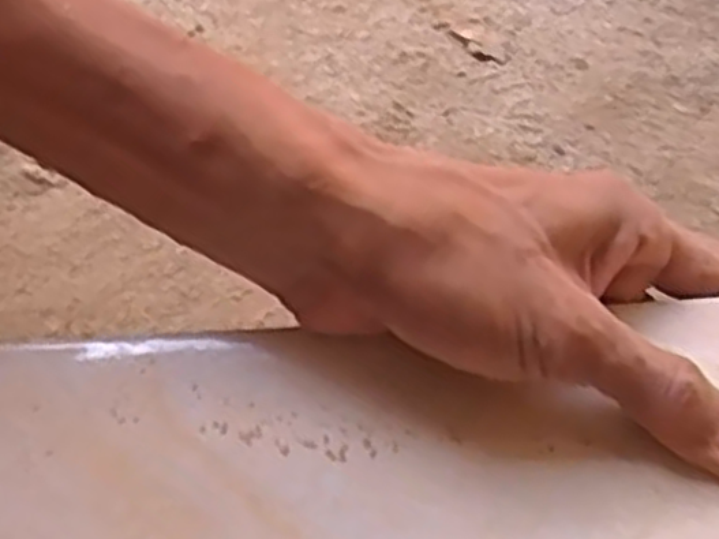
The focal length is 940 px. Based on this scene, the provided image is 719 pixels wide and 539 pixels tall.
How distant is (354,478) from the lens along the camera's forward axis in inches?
10.37

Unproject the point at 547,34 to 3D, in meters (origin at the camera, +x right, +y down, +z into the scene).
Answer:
(0.103, -0.128, 0.498)

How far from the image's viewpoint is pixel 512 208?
258 millimetres

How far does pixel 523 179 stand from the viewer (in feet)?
0.878

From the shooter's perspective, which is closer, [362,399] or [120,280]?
[362,399]

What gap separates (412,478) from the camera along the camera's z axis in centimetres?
26.4

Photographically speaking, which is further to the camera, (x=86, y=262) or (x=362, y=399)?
(x=86, y=262)

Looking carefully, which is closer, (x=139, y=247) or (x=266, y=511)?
(x=266, y=511)

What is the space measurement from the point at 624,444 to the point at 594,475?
0.013m

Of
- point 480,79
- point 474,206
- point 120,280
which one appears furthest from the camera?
point 480,79

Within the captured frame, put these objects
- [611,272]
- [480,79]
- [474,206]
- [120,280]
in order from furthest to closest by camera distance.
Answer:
[480,79] → [120,280] → [611,272] → [474,206]

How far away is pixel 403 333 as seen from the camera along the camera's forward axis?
0.840 ft

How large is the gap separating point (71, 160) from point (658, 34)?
13.57 inches

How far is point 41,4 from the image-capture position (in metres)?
0.263

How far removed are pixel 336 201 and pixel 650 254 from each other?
4.15 inches

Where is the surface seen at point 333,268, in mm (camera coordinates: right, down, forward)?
(-7, -1, 255)

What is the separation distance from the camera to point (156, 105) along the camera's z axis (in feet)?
0.848

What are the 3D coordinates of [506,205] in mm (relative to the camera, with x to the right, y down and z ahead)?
(41, -18, 258)

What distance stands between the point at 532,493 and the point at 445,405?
0.111 feet

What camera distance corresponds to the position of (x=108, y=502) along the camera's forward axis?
0.259m

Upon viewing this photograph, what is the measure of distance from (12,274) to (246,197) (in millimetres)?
198

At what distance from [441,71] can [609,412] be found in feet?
0.826

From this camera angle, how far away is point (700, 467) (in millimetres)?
261
